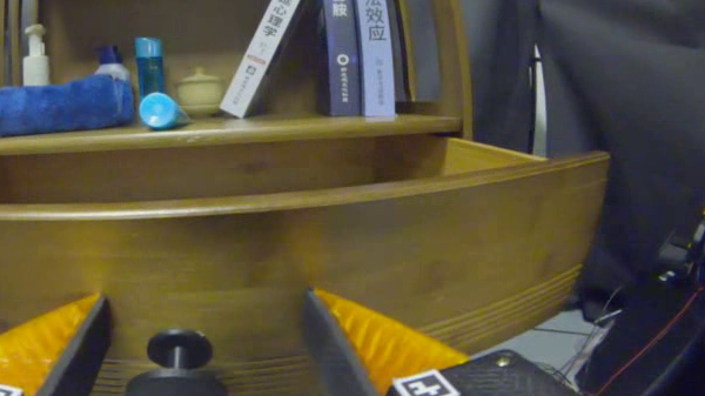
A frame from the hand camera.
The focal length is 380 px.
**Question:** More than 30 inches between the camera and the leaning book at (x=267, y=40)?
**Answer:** nope

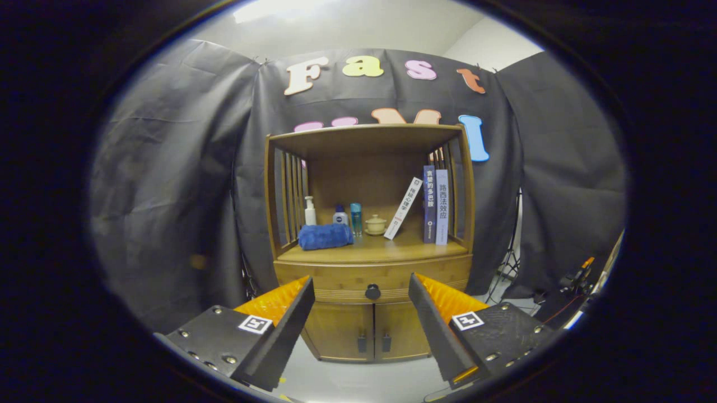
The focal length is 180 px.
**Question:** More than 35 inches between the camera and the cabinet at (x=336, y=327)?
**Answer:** nope

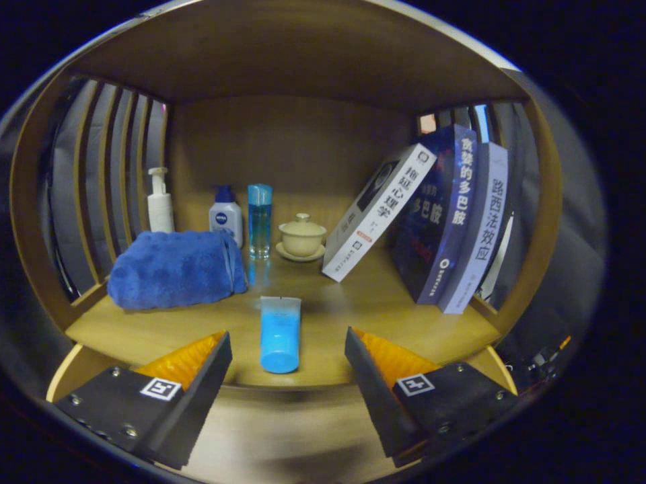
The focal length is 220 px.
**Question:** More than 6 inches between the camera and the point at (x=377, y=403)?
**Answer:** nope

